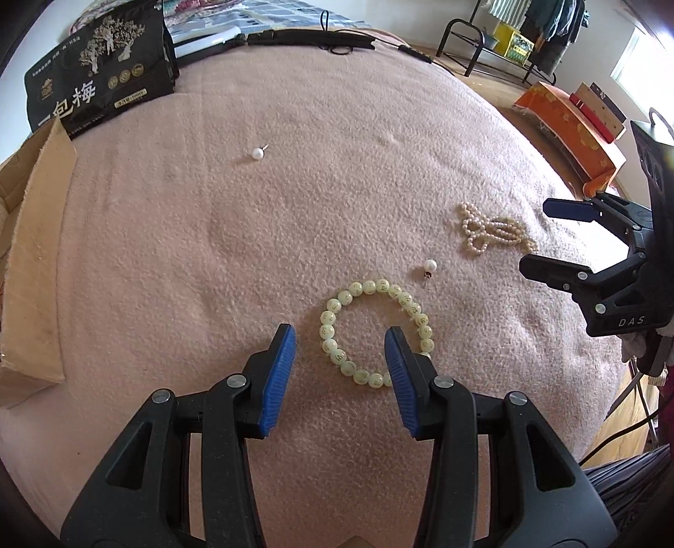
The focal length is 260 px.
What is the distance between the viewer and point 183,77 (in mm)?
236

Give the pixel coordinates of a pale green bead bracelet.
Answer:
[382,286]

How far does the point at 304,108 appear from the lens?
21.0 centimetres

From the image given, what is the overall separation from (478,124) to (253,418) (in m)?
0.36

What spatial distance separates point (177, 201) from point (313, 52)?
323 millimetres

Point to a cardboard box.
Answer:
(33, 269)

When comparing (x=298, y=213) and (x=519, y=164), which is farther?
(x=519, y=164)

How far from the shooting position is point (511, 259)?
171 millimetres

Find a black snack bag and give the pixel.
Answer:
(97, 88)

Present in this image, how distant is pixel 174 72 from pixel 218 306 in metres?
0.34

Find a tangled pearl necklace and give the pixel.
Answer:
(490,229)

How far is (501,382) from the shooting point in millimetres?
129

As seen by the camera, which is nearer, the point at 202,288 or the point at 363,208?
the point at 202,288

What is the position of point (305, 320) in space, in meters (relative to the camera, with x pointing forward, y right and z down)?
(0.132, -0.017, 0.028)

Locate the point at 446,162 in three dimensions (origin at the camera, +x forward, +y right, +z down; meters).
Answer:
(0.204, 0.097, -0.092)

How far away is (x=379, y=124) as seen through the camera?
213 millimetres

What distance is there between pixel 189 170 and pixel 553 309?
1.019ft

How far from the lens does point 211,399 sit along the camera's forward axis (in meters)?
0.07

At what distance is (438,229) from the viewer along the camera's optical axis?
6.74 inches

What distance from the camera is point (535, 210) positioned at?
0.676 ft

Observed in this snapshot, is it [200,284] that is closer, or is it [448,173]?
[200,284]
